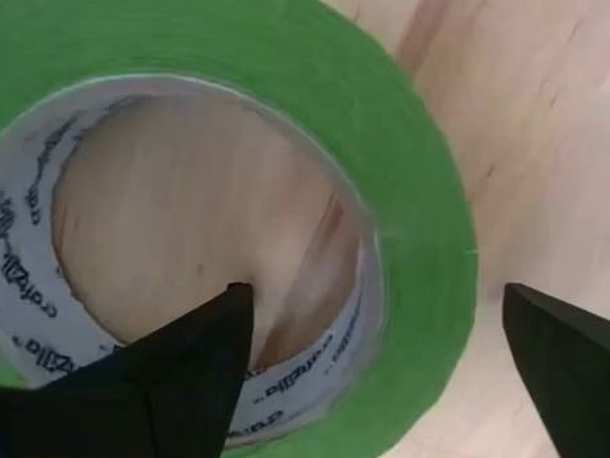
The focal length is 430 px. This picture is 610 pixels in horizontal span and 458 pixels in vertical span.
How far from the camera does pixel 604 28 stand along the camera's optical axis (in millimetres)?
89

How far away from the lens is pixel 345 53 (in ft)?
0.24

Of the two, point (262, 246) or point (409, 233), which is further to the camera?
point (262, 246)

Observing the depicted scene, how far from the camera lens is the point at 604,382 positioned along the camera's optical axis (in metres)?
0.07

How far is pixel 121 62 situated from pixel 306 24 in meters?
0.03

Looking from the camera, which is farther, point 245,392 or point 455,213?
point 245,392

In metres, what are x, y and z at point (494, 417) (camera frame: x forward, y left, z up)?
(0.126, -0.059, -0.058)

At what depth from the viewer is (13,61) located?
7.5 cm

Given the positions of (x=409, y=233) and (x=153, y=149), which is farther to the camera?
(x=153, y=149)

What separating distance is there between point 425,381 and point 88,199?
0.298 ft

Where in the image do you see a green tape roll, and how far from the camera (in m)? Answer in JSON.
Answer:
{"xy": [183, 82], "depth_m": 0.075}

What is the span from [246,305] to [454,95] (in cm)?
6.8

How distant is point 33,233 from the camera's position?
102 mm

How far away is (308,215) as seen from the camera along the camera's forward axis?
4.21 inches

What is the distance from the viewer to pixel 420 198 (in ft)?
0.26

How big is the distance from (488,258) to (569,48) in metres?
0.05

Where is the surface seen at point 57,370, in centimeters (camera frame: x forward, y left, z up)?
(10.3, 5.7, -3.3)

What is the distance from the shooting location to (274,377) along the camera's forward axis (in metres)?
0.11
